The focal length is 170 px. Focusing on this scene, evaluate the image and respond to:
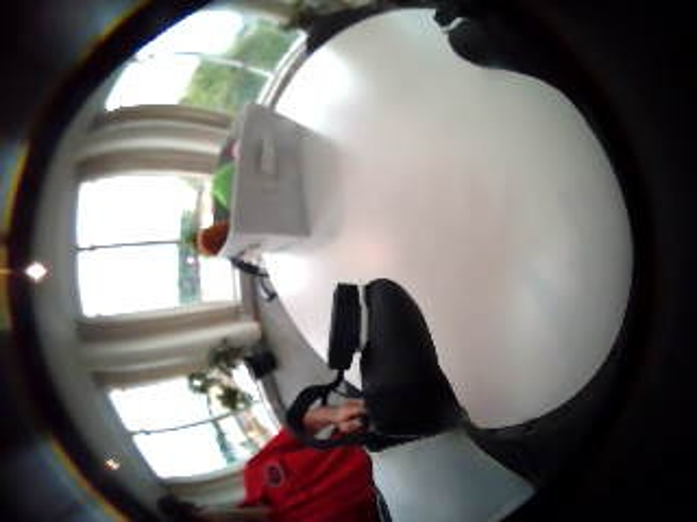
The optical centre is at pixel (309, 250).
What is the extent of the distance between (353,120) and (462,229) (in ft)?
0.787

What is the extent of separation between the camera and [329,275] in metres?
0.289

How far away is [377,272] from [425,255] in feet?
0.225

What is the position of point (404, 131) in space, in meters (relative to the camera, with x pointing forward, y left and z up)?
(0.180, -0.128, 0.162)

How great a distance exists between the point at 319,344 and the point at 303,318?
0.212ft

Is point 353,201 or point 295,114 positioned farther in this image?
point 295,114

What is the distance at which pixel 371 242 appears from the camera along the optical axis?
229 millimetres

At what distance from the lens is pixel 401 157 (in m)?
0.188

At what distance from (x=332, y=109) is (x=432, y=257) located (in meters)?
0.323

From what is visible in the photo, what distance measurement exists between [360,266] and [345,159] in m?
0.177

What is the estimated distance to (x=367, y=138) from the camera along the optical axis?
224 mm

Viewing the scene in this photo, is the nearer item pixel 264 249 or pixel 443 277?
pixel 443 277

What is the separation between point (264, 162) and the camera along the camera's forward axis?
26.9 cm

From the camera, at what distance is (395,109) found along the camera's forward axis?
0.183m

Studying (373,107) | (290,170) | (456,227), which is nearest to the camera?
(456,227)

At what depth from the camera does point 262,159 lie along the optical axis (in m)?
0.270

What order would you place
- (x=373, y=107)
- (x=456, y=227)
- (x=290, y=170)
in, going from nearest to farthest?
(x=456, y=227)
(x=373, y=107)
(x=290, y=170)

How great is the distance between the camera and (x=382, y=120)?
0.201 metres

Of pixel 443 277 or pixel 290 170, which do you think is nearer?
pixel 443 277

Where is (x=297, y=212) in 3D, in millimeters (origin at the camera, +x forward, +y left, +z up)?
(318, 24, 73)

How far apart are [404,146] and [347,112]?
5.60 inches

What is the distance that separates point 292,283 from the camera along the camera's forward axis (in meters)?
0.375

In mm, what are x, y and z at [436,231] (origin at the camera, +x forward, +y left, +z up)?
(163, -144, 21)
